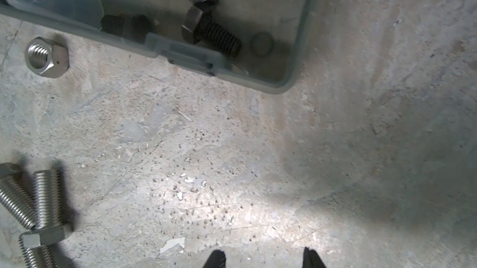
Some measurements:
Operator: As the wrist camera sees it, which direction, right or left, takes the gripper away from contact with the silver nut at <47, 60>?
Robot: Right.
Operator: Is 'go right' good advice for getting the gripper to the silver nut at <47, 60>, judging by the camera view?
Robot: No.
